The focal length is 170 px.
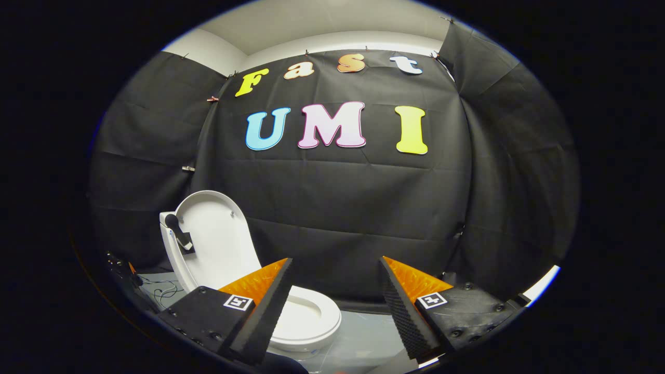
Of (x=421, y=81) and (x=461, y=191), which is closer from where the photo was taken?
(x=461, y=191)

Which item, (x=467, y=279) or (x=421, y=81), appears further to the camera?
(x=421, y=81)

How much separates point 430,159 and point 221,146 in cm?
140.4

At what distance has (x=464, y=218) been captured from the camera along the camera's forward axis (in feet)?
2.215

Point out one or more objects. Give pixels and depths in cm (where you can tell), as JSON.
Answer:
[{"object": "toilet lid", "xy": [217, 239]}, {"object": "black cloth wall", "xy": [337, 208], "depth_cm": 82.0}, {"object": "pale floor", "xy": [358, 343]}, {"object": "dark handle-like fitting", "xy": [180, 234]}]

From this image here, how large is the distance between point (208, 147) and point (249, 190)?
716 mm

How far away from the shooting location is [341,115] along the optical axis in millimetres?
867

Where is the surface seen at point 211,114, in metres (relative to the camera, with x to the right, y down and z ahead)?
(-1.172, -0.842, 1.076)

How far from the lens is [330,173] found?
845 millimetres

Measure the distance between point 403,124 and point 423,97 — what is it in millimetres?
294

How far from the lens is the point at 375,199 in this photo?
2.583ft

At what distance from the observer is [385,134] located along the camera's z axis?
0.807 m

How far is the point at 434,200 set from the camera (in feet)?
2.377

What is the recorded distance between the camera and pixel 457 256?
65.3cm

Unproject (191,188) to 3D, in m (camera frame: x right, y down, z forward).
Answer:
(-1.211, -0.053, 1.029)

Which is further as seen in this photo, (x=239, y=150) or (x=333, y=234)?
(x=239, y=150)

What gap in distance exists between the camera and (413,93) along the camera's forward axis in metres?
0.792

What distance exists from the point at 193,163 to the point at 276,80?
3.418ft
